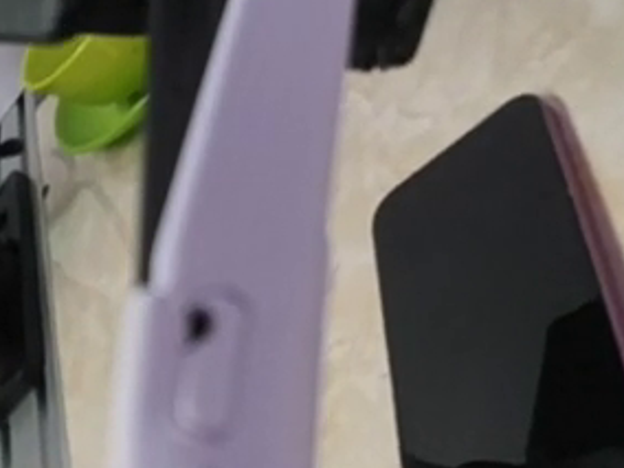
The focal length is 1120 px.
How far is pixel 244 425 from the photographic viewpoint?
2.62 inches

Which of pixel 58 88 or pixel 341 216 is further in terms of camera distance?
pixel 58 88

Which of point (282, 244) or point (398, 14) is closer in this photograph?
point (282, 244)

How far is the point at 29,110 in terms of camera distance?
75.0 cm

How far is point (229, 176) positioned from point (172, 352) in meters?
0.017

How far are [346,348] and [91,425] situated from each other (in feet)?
0.496

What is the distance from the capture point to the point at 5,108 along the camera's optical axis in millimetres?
794

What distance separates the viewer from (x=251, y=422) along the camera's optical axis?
0.219 ft

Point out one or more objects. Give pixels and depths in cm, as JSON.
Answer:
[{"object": "case", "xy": [238, 280], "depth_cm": 7.4}]

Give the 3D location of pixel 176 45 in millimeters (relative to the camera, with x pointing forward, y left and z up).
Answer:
(102, 12, 17)

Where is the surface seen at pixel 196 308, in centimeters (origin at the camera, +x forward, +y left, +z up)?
(7.1, 0.7, -0.5)

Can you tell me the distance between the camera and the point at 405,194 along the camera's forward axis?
1.187 feet

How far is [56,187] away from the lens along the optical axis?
630mm

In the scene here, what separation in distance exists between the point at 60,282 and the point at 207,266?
1.651 feet

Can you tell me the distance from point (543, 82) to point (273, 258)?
0.285 meters

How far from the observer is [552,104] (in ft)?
1.111

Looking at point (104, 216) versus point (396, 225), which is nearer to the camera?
point (396, 225)

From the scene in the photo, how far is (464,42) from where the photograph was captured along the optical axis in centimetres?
39.0
